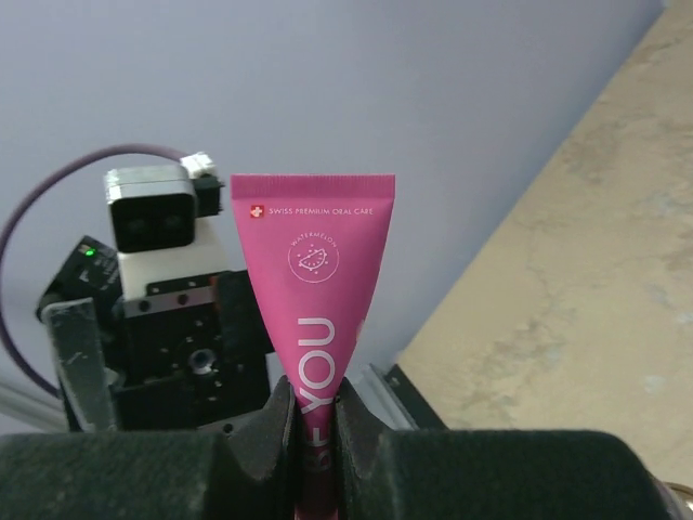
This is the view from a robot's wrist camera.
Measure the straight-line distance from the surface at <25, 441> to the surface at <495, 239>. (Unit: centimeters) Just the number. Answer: 74.8
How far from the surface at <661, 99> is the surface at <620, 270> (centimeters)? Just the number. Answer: 26.0
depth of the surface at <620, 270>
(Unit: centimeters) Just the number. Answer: 53.3
